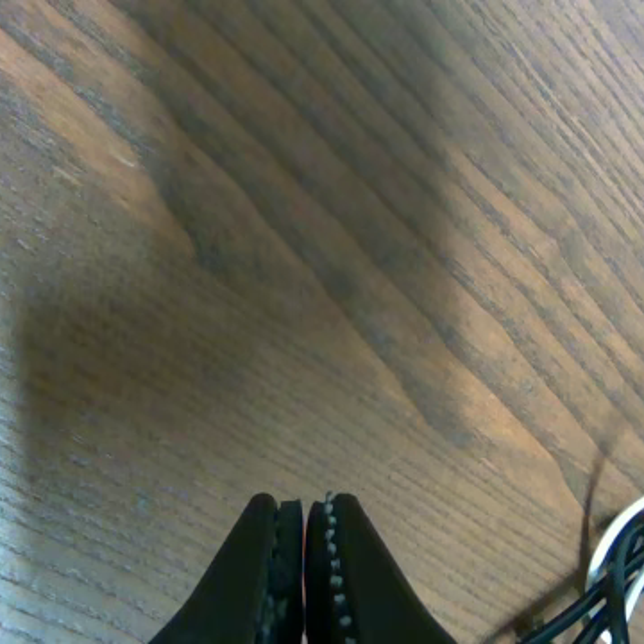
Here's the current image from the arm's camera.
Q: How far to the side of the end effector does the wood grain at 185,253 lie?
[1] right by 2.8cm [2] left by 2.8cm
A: 2
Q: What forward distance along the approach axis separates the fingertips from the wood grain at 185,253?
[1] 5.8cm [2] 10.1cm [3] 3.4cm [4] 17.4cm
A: 1
